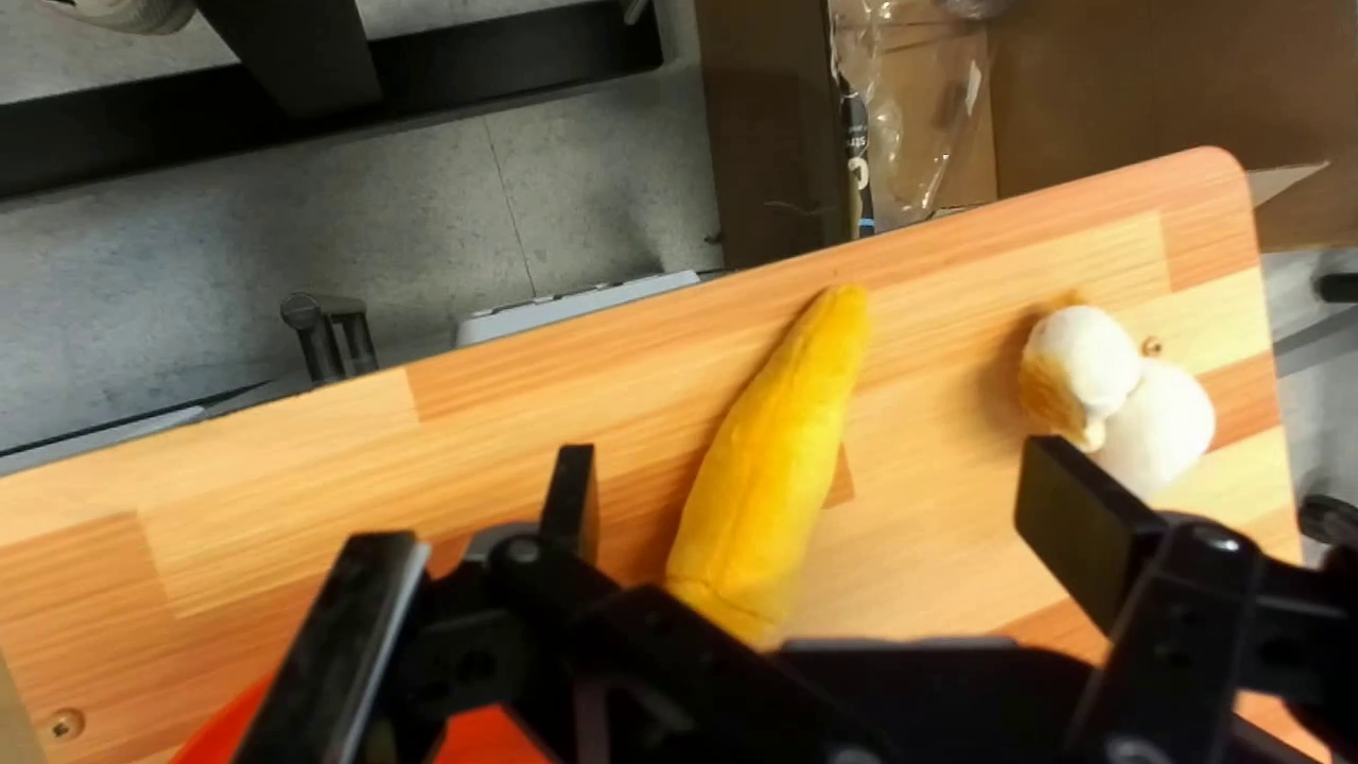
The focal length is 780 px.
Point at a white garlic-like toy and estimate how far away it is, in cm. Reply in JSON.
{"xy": [1162, 426], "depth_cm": 22.9}
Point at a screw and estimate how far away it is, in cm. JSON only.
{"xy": [521, 548], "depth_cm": 11.3}
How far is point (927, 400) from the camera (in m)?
0.248
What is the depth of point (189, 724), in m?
0.198
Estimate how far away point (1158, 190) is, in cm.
26.5
